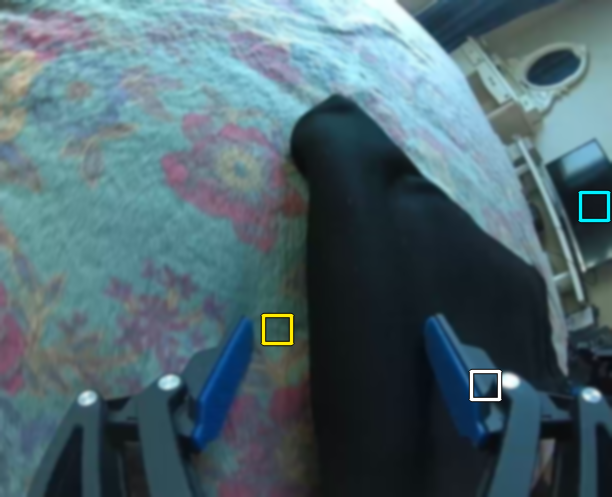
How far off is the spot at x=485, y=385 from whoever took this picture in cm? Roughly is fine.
7
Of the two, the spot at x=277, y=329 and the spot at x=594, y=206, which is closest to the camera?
spot at x=277, y=329
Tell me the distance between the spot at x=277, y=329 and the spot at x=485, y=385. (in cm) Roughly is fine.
7
